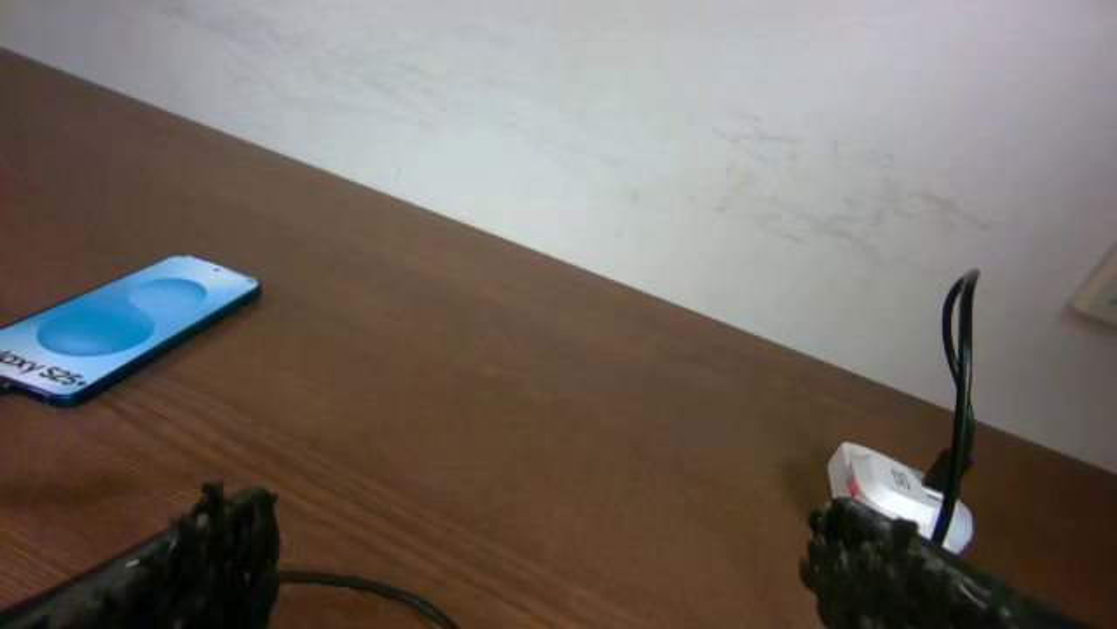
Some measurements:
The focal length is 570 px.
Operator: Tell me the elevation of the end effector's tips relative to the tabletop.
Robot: The tips are 6.9 inches up.
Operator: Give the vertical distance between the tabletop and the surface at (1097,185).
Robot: Its height is 9.6 inches.
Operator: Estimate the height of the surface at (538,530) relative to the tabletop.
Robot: It's 0.0 inches up.
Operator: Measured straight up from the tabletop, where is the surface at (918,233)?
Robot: Its height is 6.2 inches.
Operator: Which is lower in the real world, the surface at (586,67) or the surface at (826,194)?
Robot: The surface at (826,194) is lower.
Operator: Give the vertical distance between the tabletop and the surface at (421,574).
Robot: It's 0.0 inches up.
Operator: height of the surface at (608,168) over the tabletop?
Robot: Its height is 4.6 inches.
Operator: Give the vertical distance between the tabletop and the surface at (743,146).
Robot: Its height is 7.1 inches.
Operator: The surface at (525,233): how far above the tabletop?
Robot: Its height is 0.6 inches.
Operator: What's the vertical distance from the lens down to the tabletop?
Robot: It's 9.8 inches up.
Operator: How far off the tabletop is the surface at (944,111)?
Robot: Its height is 10.4 inches.
